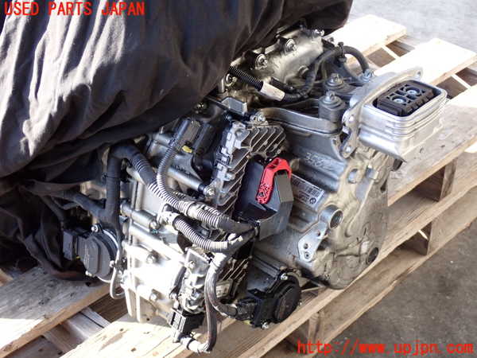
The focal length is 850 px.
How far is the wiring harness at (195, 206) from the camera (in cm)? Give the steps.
Opposite edges: (183, 119), (247, 231)
Actual size ≈ 17.6 cm
Apparent size = sqrt((247 - 183)^2 + (231 - 119)^2) = 129 px
Distance from the camera = focal length * actual size / apparent size = 850 * 17.6 / 129 = 116.0 cm
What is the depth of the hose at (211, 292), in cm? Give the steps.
Opposite edges: (245, 232), (198, 353)
Actual size ≈ 19.1 cm
Apparent size = sqrt((245 - 198)^2 + (353 - 232)^2) = 130 px
Distance from the camera = focal length * actual size / apparent size = 850 * 19.1 / 130 = 124.9 cm
